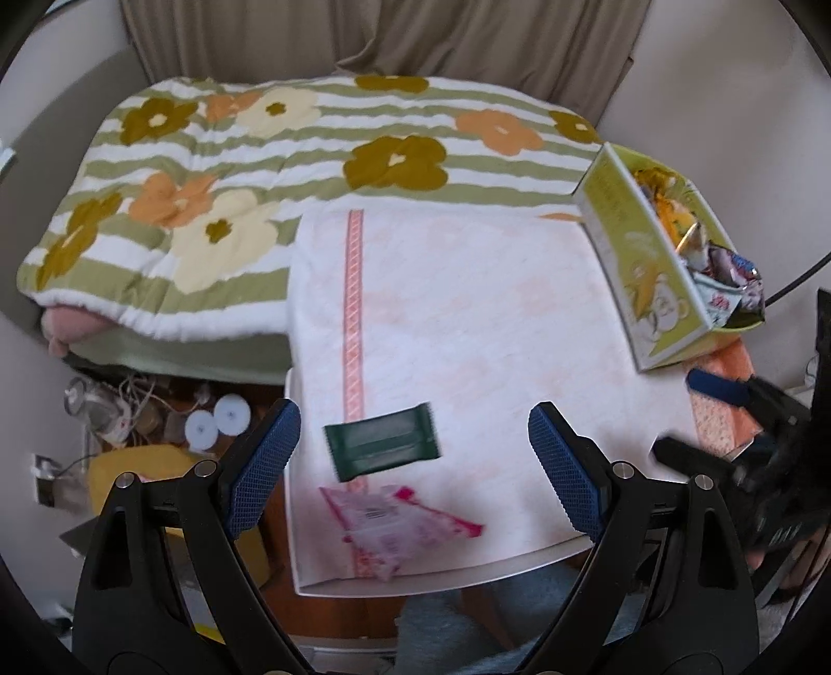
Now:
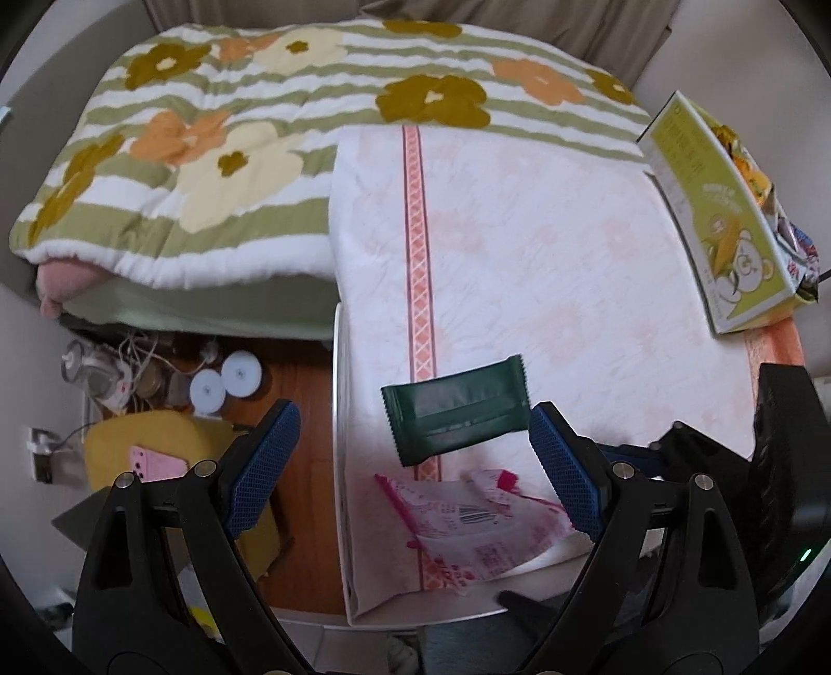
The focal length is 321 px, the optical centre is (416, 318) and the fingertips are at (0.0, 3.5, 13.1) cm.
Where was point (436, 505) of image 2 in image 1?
[363, 511]
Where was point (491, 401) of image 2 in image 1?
[403, 437]
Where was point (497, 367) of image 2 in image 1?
[409, 412]
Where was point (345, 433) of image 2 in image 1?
[297, 458]
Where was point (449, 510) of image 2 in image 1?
[373, 515]
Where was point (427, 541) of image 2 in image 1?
[358, 538]
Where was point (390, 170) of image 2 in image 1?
[335, 255]
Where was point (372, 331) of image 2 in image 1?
[316, 387]
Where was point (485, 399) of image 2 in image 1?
[398, 435]
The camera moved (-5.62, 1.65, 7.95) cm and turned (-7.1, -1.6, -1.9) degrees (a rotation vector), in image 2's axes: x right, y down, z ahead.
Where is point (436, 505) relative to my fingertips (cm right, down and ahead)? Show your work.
Match in image 1: (363, 511)
Lens distortion: too large to triangulate
Depth by eye ≈ 14.6 cm
Right of the camera ≈ 1.0 cm
Down from the camera ≈ 9.8 cm
From the fingertips = (right, down, depth) - fingertips = (1.0, 9.8, 14.6) - (0.0, 3.5, 13.1) = (1.0, 6.3, 1.5) cm
Is that point where the fingertips would close? no
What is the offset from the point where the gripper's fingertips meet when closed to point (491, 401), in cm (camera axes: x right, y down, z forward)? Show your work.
Match in image 1: (403, 437)
Lens distortion: small
Without the rotation = (403, 437) rotated by (7.1, 1.6, 1.9) degrees = (409, 393)
Parallax in x = 409 - 491 = -82 px
Pixels from centre = 409 - 416 = -7 px
Depth = (focal length · move right - pixels from centre · move ahead) / parallax = (321 · (-5.62) - (-7) · 7.95) / (-82) = (-1804.02 - (-55.65)) / (-82) = -1748.37 / (-82) = 21.3 cm
Right of the camera ≈ 5.1 cm
Down from the camera ≈ 5.7 cm
From the fingertips = (right, down, depth) - fingertips = (5.1, 5.7, 21.3) - (0.0, 3.5, 13.1) = (5.1, 2.2, 8.2) cm
Is that point where the fingertips would close? no
